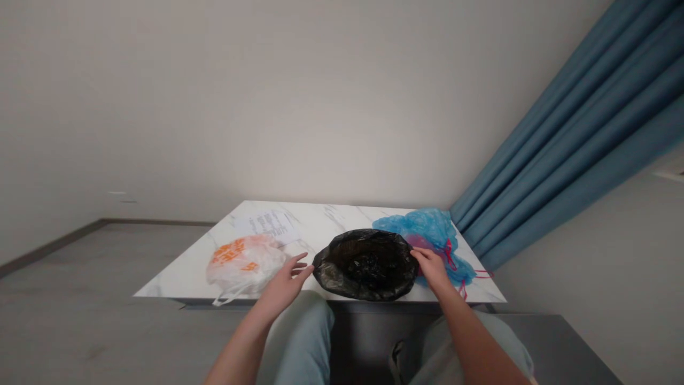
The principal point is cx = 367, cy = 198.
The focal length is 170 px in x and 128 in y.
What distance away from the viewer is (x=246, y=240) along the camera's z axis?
57.3cm

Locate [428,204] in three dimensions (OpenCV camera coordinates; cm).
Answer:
(67.7, 9.4, 186.1)

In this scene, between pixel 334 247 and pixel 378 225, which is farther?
pixel 378 225

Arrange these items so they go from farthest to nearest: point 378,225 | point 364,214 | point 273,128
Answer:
point 273,128, point 364,214, point 378,225

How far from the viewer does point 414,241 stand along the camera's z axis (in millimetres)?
690

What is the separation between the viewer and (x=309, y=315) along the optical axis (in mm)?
393

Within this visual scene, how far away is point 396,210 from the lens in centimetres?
101.0

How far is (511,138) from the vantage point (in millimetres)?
638

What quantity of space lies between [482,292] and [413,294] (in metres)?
0.27

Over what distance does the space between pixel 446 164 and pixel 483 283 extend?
1.49 m

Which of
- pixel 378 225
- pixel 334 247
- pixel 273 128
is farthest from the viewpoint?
pixel 273 128

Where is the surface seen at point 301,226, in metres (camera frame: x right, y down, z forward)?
(-0.323, 0.191, 0.828)

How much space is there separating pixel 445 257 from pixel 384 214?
0.41 m

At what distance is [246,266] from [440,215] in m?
0.81

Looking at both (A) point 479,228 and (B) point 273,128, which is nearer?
(A) point 479,228

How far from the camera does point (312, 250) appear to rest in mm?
723

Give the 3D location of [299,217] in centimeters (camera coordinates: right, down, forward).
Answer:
(-35.7, 13.8, 88.6)

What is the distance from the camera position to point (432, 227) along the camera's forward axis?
75.2 centimetres

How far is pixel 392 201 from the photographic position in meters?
1.92

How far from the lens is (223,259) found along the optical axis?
52.8 cm

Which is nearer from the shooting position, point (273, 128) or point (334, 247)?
point (334, 247)

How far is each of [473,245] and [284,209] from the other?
1.03 m

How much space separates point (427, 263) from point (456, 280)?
0.36m
